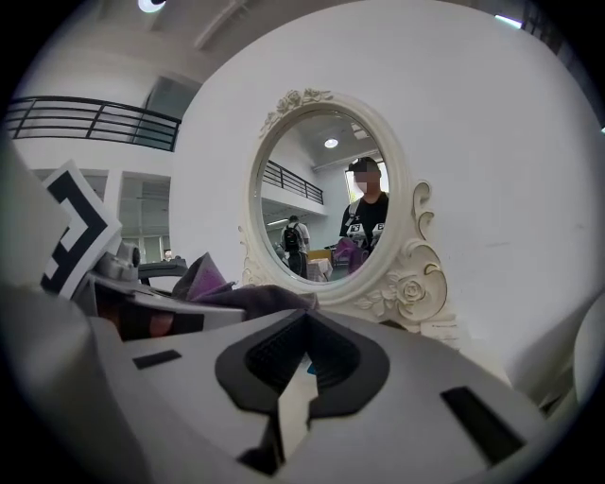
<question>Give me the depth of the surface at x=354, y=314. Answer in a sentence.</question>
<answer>From the viewpoint of this photo, the surface at x=354, y=314 is 341mm away.</answer>
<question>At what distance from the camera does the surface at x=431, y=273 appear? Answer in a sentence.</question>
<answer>Seen from the camera, the surface at x=431, y=273 lies at a depth of 246mm.</answer>
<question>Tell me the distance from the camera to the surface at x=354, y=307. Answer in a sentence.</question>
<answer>The depth of the surface at x=354, y=307 is 340mm.</answer>
